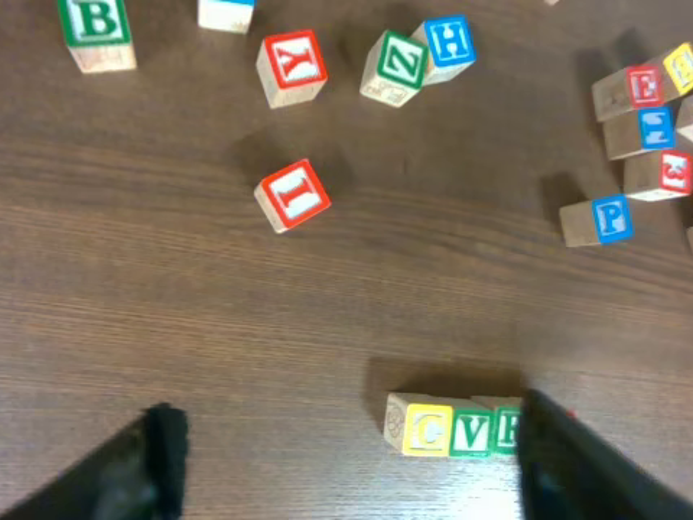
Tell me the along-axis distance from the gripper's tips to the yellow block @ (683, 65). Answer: Roughly 30.8 centimeters ahead of the tips.
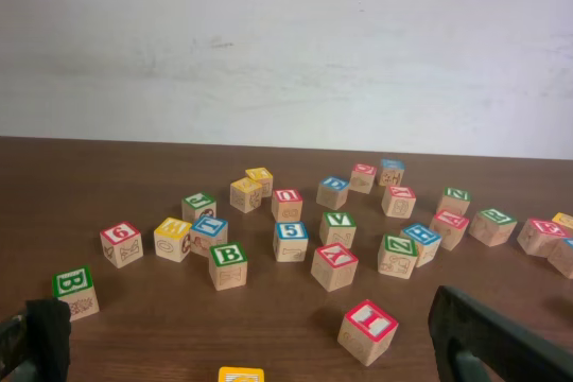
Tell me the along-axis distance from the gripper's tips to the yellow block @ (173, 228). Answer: Roughly 23.2 centimeters ahead of the tips.
